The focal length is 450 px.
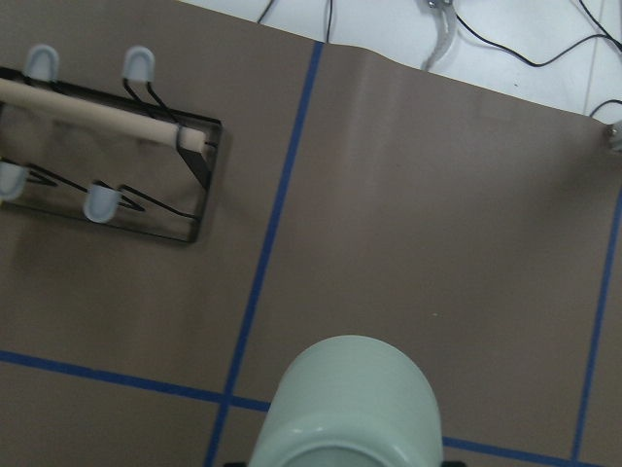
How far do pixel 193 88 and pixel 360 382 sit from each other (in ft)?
1.347

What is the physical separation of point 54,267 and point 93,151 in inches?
4.84

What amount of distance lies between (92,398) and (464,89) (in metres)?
0.517

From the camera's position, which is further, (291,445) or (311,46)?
(311,46)

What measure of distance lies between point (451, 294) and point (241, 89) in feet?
1.052

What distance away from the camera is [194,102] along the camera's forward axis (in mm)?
480

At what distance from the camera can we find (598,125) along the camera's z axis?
0.538m

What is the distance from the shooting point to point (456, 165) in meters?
0.512

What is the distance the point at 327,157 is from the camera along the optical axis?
494 millimetres

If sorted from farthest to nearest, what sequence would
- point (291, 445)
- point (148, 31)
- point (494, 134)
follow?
point (494, 134)
point (148, 31)
point (291, 445)

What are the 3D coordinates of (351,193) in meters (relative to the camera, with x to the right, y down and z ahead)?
(0.044, -0.046, 0.495)

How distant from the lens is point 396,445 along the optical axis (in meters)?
0.131

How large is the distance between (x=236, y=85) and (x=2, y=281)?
0.308 meters

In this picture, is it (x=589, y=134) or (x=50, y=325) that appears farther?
(x=589, y=134)

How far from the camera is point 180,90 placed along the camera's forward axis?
47.9cm

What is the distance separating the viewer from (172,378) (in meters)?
0.457

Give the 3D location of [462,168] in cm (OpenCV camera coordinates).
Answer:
(17.1, -7.6, 51.3)

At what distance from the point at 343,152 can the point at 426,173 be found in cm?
9.7

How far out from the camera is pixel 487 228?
51.2 centimetres

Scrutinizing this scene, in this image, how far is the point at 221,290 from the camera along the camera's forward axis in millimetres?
470

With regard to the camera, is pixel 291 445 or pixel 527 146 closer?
pixel 291 445

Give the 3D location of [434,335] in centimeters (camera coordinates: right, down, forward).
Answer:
(13.6, 10.9, 49.5)

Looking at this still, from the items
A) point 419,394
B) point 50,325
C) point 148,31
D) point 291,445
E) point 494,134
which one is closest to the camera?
point 291,445
